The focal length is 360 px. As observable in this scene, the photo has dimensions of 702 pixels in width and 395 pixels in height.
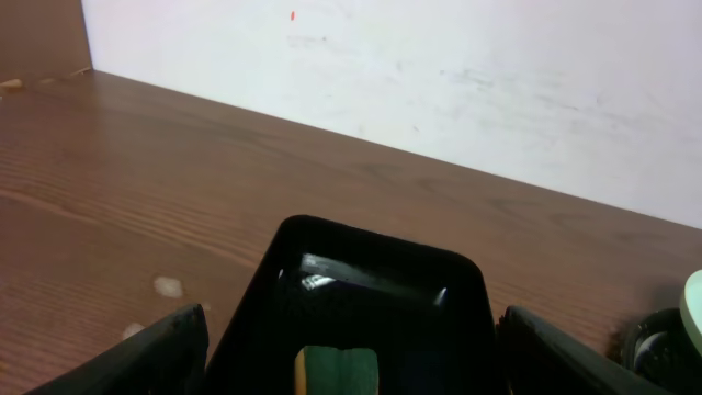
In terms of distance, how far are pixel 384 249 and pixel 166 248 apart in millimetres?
201

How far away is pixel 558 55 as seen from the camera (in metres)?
0.497

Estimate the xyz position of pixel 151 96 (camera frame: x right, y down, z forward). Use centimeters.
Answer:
(-34.1, -17.3, 59.8)

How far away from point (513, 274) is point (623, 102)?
1.117ft

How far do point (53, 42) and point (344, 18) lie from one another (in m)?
0.439

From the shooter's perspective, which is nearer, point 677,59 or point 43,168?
point 43,168

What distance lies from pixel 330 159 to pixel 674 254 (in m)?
0.512

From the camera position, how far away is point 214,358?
0.685 feet

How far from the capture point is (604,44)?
0.484 m

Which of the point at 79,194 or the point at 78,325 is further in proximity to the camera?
the point at 79,194

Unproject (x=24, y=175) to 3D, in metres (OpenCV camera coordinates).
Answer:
(-0.344, -0.025, 0.369)

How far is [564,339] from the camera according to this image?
7.3 cm

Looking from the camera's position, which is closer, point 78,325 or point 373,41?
point 78,325

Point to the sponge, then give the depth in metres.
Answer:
[337, 371], 0.249 metres

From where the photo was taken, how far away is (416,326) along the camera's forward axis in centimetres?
30.8

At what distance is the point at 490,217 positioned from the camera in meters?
0.486

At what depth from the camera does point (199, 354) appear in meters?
0.092

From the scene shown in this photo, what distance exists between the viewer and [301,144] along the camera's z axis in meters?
0.556
